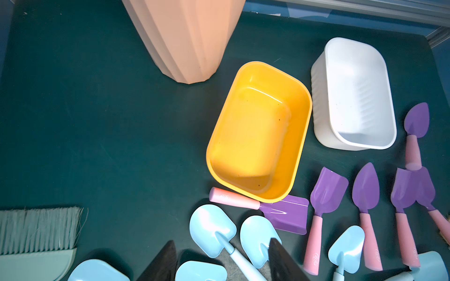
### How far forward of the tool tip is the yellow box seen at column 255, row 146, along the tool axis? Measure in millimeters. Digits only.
242

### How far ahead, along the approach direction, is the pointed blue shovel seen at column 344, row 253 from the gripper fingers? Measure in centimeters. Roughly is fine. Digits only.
14

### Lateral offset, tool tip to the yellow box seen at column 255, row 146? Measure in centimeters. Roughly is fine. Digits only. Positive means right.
7

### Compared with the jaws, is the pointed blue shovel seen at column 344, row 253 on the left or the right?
right

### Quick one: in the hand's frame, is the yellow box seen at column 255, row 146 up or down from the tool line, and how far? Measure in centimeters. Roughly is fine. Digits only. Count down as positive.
6

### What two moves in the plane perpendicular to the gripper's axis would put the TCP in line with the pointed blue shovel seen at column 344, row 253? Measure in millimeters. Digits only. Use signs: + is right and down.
(254, 243)

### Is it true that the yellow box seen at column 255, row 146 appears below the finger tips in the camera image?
no

